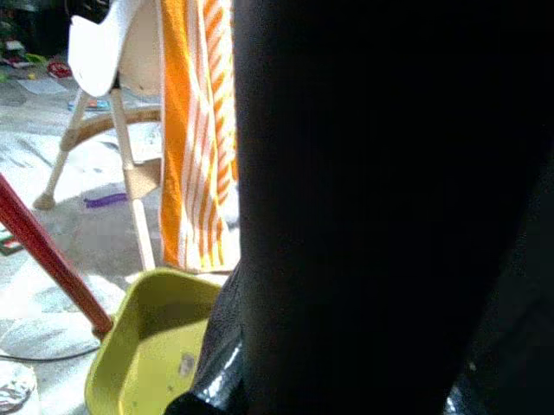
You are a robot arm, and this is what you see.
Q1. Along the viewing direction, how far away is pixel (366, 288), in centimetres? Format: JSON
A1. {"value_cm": 6.3}

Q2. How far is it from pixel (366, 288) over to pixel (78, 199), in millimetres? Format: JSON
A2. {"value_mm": 1445}

